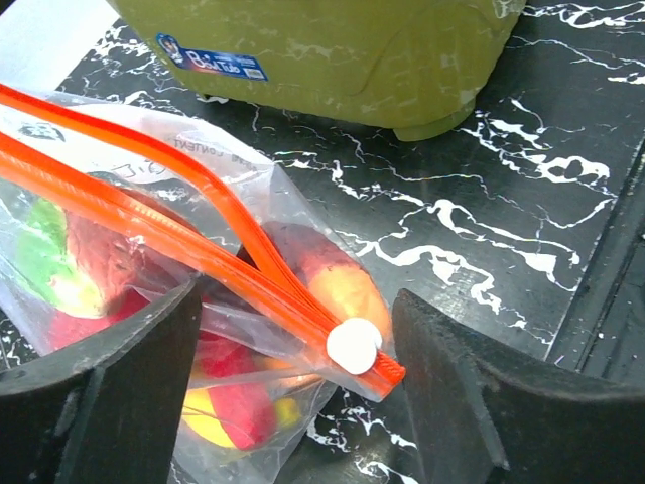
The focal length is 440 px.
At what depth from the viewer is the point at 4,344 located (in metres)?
0.41

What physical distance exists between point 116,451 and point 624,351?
277 mm

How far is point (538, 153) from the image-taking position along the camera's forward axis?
33.1 cm

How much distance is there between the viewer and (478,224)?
320 millimetres

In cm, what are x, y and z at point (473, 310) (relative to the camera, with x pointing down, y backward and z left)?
(4.5, -29.3, -9.9)

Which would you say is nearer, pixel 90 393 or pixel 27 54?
pixel 90 393

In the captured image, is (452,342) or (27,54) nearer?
(452,342)

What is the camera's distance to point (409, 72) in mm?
298

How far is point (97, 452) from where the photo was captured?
0.261 ft

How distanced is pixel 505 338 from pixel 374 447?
4.20 inches

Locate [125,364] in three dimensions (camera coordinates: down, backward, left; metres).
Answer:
(0.027, -0.092, 0.043)

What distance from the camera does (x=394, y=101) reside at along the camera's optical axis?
12.73 inches

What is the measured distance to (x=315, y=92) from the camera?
0.35 meters

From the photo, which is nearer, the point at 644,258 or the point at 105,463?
the point at 105,463

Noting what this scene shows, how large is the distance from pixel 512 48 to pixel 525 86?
47mm

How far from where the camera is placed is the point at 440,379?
0.341ft

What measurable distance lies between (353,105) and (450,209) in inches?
4.34
